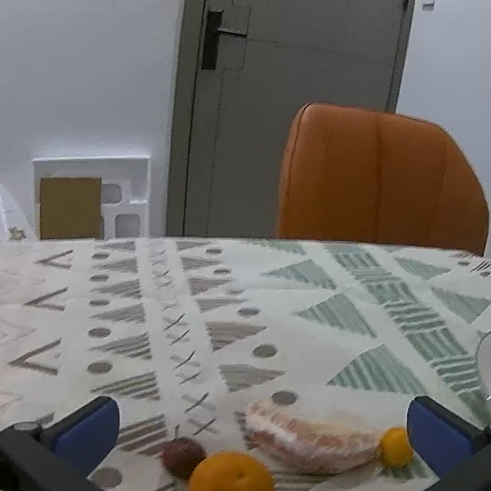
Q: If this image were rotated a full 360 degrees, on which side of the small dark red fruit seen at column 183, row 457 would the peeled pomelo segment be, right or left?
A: Right
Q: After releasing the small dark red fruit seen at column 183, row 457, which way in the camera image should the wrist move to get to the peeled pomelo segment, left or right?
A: Right
